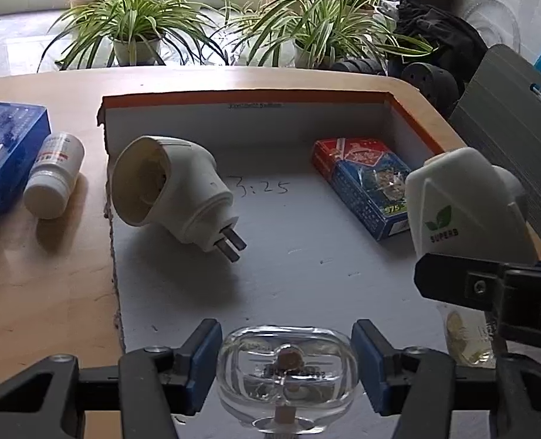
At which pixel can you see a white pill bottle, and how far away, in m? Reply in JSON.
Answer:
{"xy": [55, 176], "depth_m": 0.244}

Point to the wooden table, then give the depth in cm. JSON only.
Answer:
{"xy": [43, 275], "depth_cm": 22.5}

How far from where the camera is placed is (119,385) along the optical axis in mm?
91

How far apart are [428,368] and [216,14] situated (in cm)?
149.7

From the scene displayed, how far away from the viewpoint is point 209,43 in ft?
3.48

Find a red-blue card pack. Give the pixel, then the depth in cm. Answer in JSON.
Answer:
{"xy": [363, 187], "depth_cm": 28.8}

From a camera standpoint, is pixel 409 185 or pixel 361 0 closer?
pixel 409 185

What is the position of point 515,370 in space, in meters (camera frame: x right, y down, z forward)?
(0.055, 0.034, 0.084)

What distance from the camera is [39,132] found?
283 millimetres

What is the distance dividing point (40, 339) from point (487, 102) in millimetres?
891

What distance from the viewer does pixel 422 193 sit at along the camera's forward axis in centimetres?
16.5

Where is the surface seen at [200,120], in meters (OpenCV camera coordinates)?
(-0.049, -0.070, 0.303)

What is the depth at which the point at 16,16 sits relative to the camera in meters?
1.43

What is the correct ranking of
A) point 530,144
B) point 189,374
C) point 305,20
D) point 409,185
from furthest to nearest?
point 305,20, point 530,144, point 409,185, point 189,374

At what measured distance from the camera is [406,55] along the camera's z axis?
1182mm

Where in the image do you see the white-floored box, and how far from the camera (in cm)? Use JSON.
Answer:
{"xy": [319, 275], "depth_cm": 25.3}

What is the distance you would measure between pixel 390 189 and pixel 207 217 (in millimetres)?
132

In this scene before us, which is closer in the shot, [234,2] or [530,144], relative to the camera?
[530,144]

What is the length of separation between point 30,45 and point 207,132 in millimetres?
1342

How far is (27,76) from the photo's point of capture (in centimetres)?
38.1

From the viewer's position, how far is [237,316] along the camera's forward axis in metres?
0.23

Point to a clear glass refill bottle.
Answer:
(287, 378)
